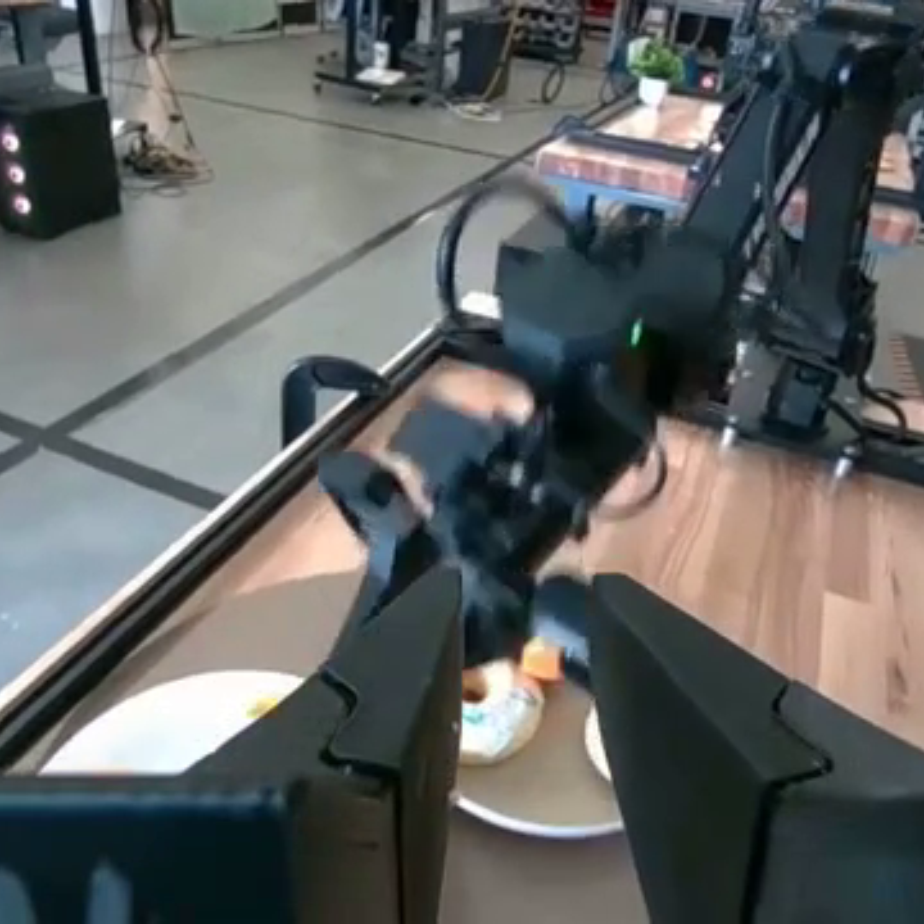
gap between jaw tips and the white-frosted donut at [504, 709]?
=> 37.9 cm
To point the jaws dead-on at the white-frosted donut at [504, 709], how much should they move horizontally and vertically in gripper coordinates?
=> right 0.9 cm and down 23.1 cm
